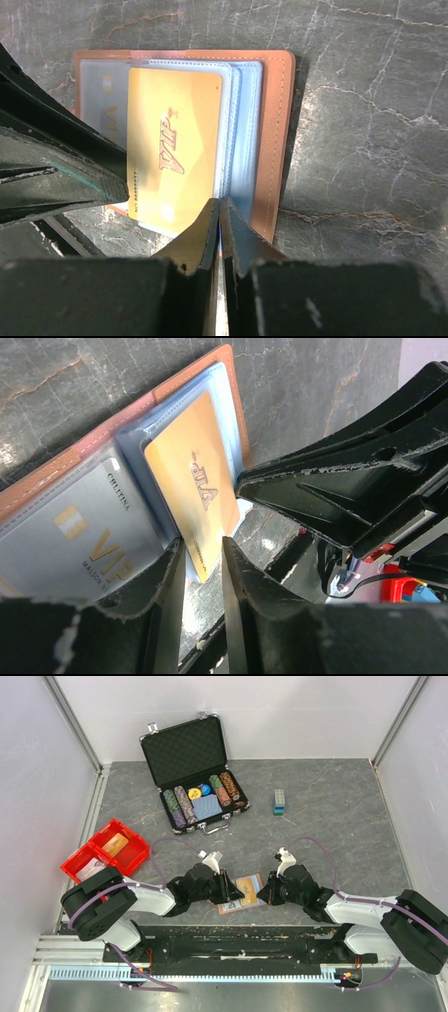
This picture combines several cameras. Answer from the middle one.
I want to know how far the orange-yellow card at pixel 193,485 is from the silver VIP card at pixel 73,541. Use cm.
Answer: Straight line: 5.9 cm.
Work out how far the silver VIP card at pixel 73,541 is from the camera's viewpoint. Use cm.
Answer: Looks like 10.6 cm.
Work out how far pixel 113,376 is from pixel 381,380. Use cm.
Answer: I get 43.9 cm.
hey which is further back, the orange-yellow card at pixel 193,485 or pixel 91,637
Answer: The orange-yellow card at pixel 193,485 is the more distant one.
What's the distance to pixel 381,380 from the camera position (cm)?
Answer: It's 44.3 cm away.
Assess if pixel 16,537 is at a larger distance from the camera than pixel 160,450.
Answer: No
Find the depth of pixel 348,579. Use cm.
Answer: Looks like 44.4 cm.
